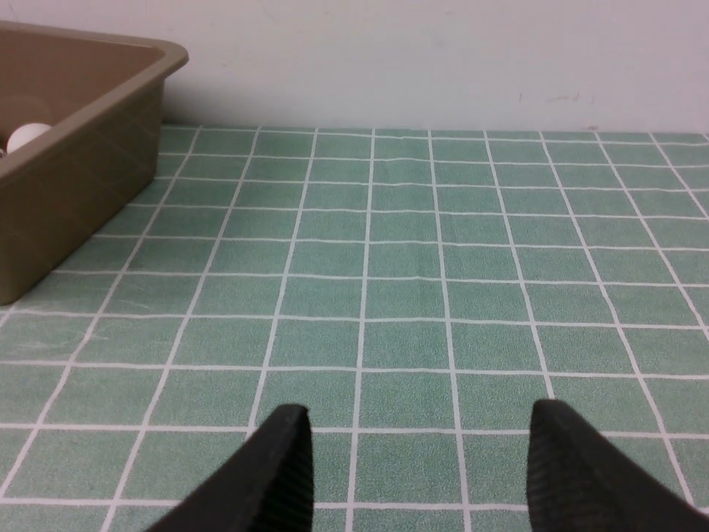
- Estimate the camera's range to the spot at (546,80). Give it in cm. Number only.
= 58.0
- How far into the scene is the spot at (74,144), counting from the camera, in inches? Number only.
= 15.5
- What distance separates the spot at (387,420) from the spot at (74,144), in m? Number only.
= 0.237
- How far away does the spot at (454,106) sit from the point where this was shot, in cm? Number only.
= 59.7
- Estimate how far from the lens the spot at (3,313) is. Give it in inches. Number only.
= 15.5
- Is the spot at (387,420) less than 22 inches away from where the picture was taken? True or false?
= true
